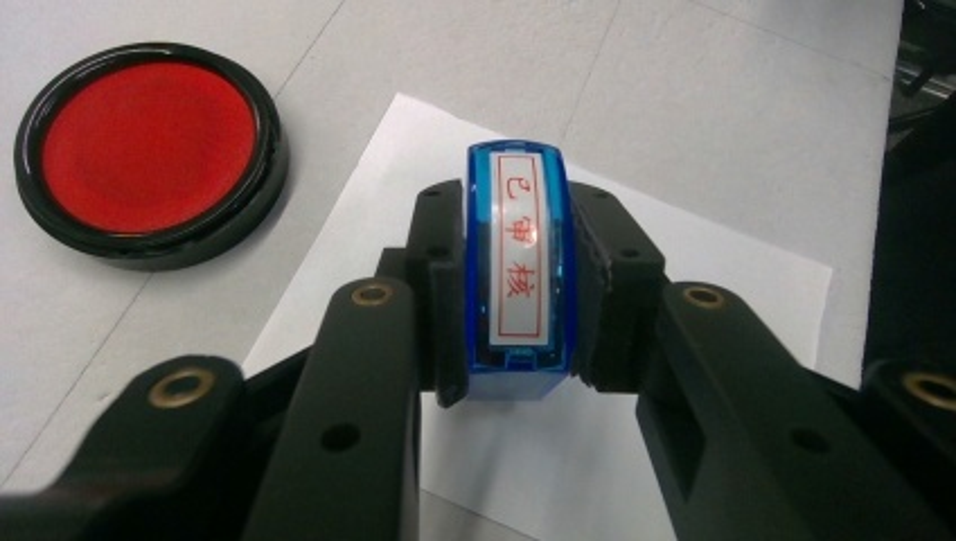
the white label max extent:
4.0 cm
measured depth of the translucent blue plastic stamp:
9.7 cm
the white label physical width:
1.1 cm
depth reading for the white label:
9.7 cm
